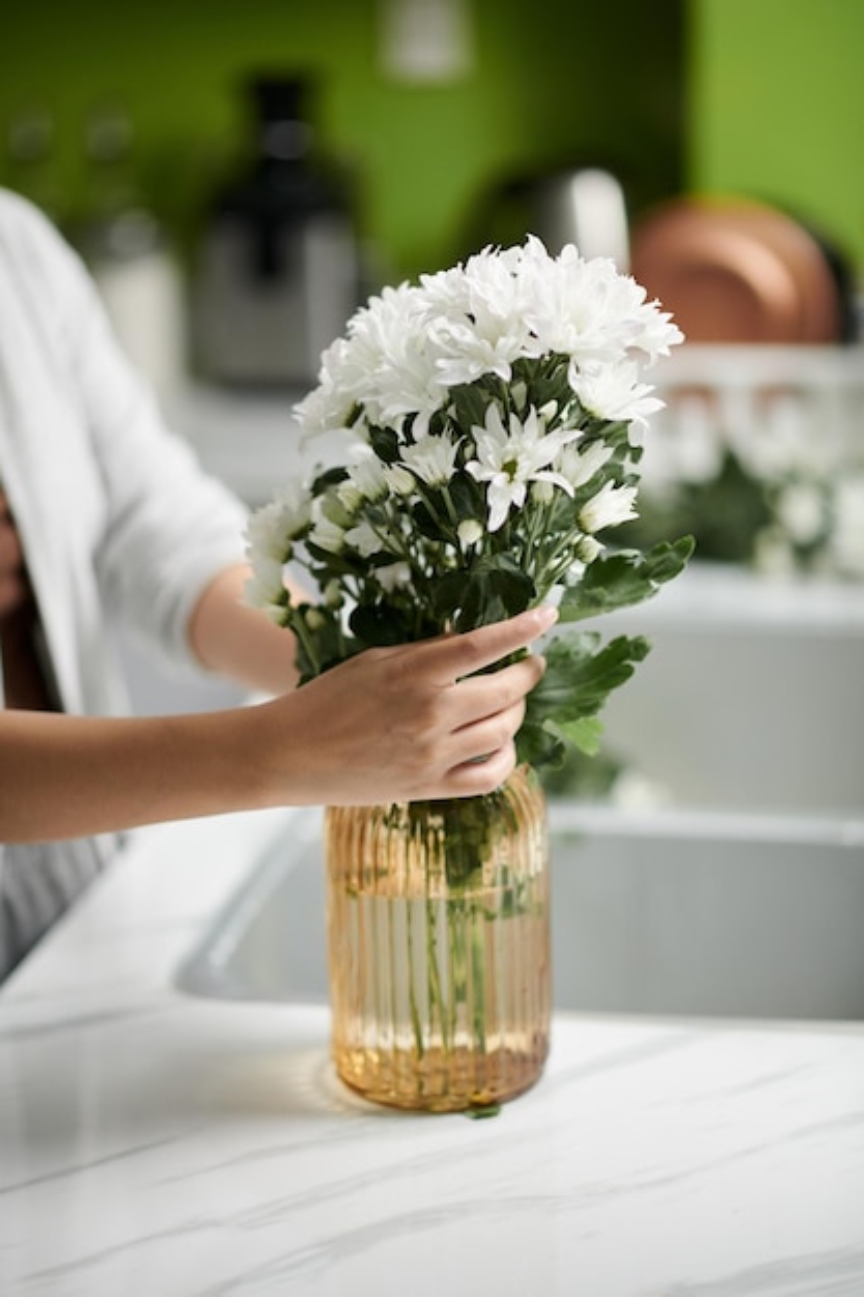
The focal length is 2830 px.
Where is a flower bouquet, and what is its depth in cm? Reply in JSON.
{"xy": [467, 550], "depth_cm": 156.6}
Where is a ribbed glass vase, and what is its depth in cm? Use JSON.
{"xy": [442, 947], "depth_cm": 162.4}
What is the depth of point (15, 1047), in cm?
175.3
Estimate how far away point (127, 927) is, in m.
1.932
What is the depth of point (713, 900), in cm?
211.5
